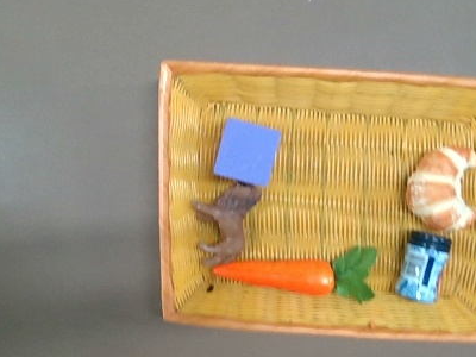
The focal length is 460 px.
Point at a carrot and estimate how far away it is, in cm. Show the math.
Pixel: (300, 276)
Opposite edges: (227, 264), (367, 274)
Apparent size = √((367 − 227)² + (274 − 264)²) = 140 px
Real size ≈ 16.5 cm
Depth = focal length × real size ÷ apparent size = 460 × 16.5 ÷ 140 = 54.2 cm
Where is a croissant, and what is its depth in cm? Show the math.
Pixel: (434, 196)
Opposite edges: (441, 148), (443, 230)
Apparent size = √((443 − 441)² + (230 − 148)²) = 82 px
Real size ≈ 9.3 cm
Depth = focal length × real size ÷ apparent size = 460 × 9.3 ÷ 82 = 52.2 cm
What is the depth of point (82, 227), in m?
0.57
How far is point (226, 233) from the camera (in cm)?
53.5
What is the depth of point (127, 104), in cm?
54.9
